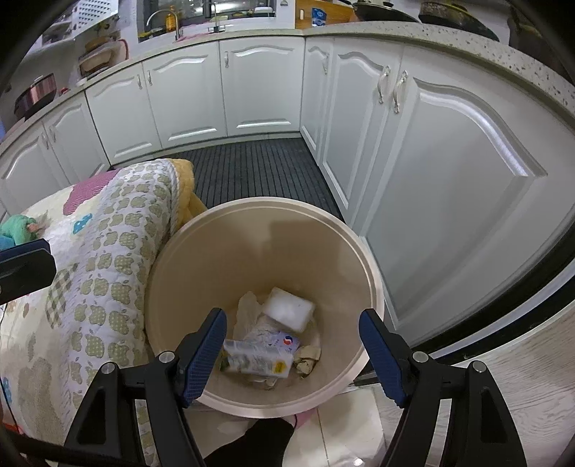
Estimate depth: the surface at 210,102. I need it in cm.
Approx. 102.5 cm.
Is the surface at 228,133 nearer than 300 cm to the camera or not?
Yes.
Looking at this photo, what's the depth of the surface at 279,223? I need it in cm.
Approx. 31.7 cm.
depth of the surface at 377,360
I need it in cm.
Approx. 8.4 cm.
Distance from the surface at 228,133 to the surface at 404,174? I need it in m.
Approx. 1.190 m.
